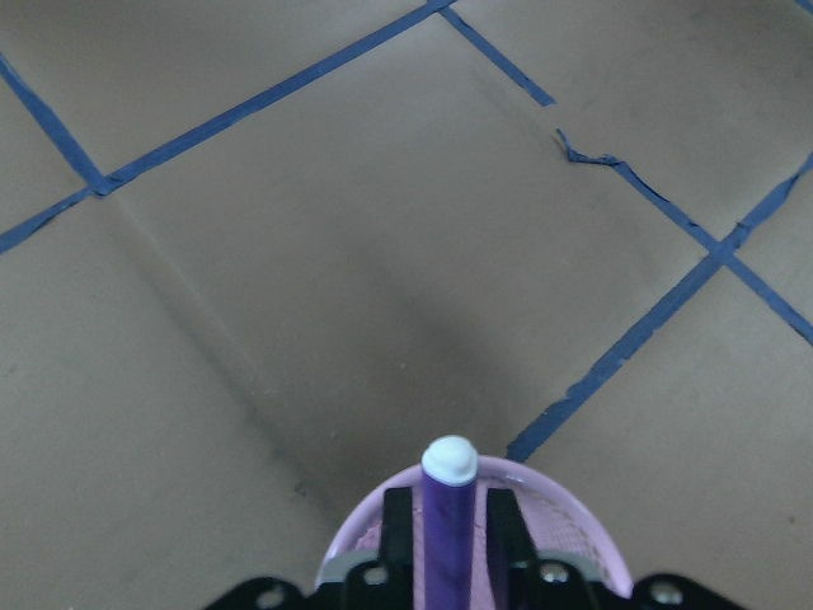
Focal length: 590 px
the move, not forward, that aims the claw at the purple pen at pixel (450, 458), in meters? 0.003 m to the left, 0.023 m up
